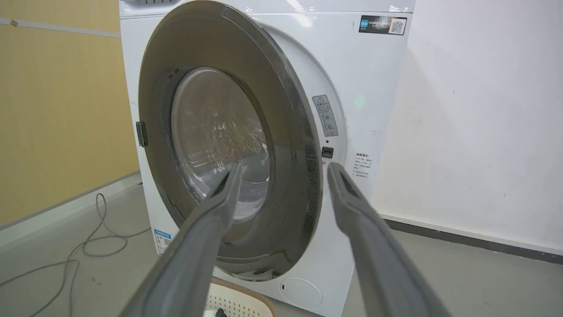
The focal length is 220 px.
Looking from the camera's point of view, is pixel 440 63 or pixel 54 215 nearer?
pixel 440 63

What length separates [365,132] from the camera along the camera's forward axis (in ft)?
1.262

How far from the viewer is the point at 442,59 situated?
725mm

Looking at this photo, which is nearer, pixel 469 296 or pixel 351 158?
pixel 351 158

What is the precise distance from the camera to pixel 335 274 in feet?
1.685

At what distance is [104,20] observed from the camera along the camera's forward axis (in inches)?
35.65

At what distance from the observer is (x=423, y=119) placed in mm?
801

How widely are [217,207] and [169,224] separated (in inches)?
26.44

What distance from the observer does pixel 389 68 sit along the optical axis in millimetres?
342

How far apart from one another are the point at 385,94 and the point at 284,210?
0.251 metres

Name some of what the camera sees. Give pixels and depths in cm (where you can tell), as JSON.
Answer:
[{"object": "white front-loading washing machine", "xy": [374, 88], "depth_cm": 35.8}, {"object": "small dark latch socket", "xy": [327, 151]}]

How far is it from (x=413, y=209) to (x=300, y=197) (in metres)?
0.845

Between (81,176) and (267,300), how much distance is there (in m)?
1.016

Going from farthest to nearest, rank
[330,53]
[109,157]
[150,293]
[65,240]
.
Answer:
[109,157] → [65,240] → [330,53] → [150,293]

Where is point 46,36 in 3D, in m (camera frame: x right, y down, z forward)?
(-0.861, -0.445, 0.736)

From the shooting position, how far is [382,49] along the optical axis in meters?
0.337

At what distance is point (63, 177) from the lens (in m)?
0.883

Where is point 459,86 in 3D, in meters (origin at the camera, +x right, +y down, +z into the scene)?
(0.620, -0.247, 0.734)
